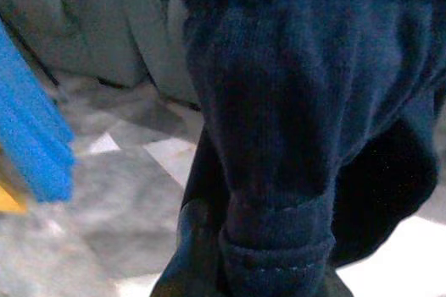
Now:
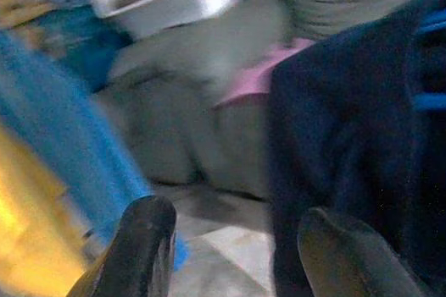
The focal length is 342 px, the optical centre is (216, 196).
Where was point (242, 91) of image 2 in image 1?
out of view
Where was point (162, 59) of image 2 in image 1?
out of view
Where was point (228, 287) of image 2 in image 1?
[162, 200]
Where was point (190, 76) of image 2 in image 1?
out of view
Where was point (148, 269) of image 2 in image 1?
on the gripper
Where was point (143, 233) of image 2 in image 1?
on the gripper
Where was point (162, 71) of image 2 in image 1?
out of view
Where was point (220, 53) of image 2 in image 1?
out of view
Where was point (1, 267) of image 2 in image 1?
out of view
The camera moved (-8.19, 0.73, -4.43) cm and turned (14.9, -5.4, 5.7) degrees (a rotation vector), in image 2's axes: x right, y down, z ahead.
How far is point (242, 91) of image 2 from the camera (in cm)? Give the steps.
Same point in image 1: out of view, so can't triangulate
Estimated depth ≈ 85.0 cm
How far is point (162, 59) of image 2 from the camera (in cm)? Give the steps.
Same point in image 1: out of view, so can't triangulate
Estimated depth ≈ 92.3 cm
